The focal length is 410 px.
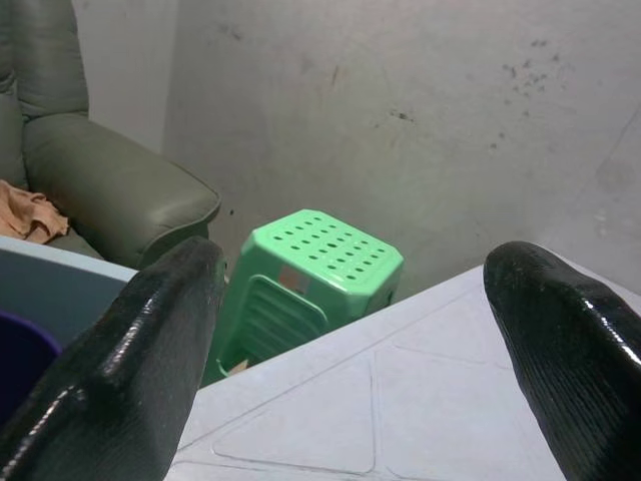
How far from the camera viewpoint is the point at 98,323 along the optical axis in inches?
2.47

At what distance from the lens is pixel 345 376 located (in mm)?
269

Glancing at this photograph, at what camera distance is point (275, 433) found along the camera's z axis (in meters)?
0.21

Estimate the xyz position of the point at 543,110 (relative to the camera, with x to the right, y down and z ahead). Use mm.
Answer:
(426, -236, 767)

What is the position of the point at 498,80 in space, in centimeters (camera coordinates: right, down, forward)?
(35.3, -30.4, 79.6)

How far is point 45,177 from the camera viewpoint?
931mm

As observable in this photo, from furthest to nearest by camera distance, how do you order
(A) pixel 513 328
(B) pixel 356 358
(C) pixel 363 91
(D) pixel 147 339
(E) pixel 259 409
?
(C) pixel 363 91 → (B) pixel 356 358 → (E) pixel 259 409 → (A) pixel 513 328 → (D) pixel 147 339

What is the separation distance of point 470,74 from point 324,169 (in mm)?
410

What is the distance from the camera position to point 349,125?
3.246 feet

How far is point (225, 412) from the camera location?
21.2cm

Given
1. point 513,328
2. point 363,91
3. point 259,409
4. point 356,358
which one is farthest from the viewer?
point 363,91

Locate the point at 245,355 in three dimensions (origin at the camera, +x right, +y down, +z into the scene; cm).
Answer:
(-15.0, 24.4, 81.6)

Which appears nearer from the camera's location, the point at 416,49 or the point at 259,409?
the point at 259,409

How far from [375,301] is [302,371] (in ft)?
1.62

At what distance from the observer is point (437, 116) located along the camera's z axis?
33.85 inches

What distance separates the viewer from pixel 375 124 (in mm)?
944

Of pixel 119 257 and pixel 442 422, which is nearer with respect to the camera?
pixel 442 422

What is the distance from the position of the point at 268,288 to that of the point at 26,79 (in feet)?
2.67

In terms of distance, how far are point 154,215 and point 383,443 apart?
0.71 meters

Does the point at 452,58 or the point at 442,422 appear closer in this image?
the point at 442,422

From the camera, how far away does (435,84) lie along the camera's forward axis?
85.4cm

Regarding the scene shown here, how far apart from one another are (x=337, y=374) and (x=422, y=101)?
2.442ft

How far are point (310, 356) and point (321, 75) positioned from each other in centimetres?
89.6
